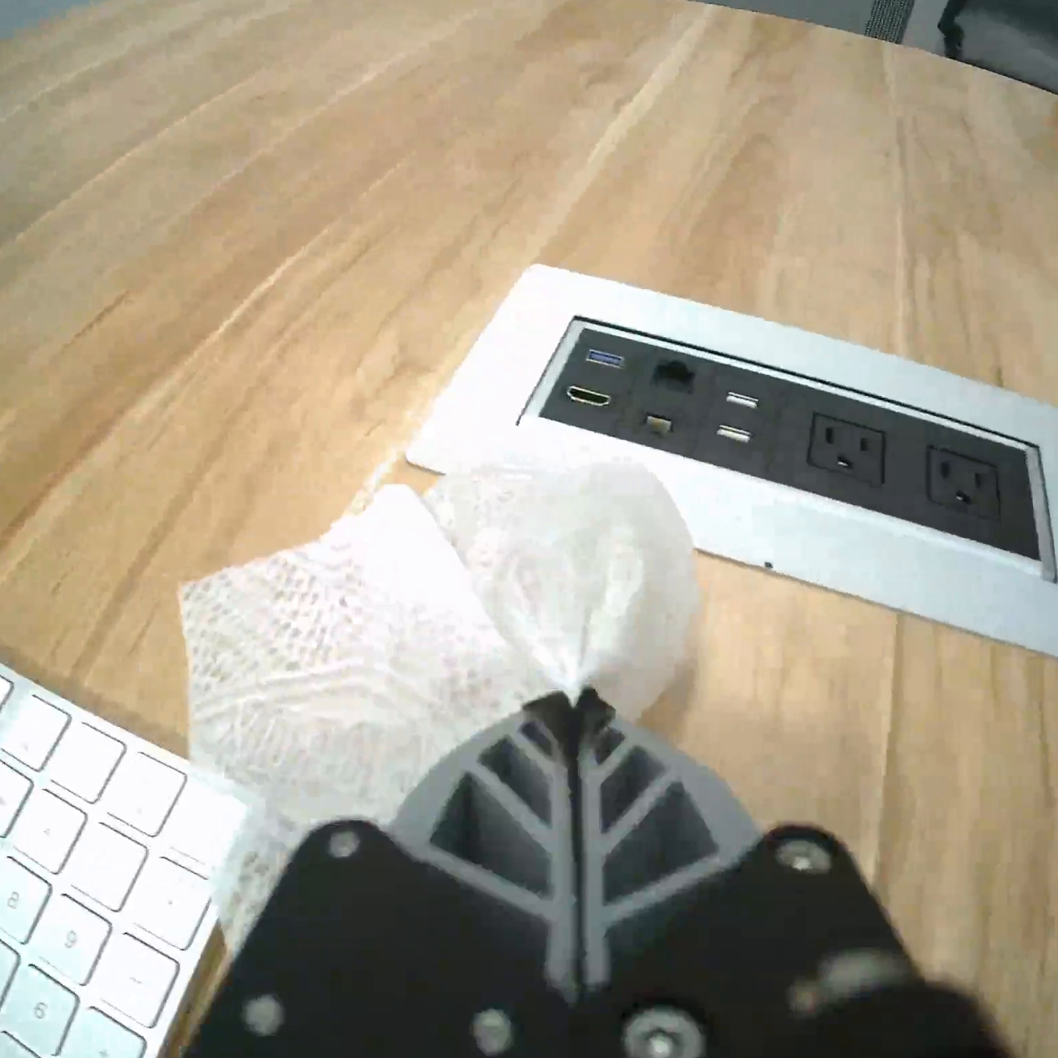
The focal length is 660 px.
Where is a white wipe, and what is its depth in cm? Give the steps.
Location: (353, 653)
Edges: (204, 770), (670, 500)
Size in the image = sqrt((670 - 204)^2 + (770 - 500)^2) = 539 px
True size ≈ 12.8 cm
Depth = focal length * true size / size in the image = 660 * 12.8 / 539 = 15.7 cm
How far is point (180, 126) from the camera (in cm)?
36.3
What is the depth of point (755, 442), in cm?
22.6
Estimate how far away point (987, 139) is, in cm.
41.0
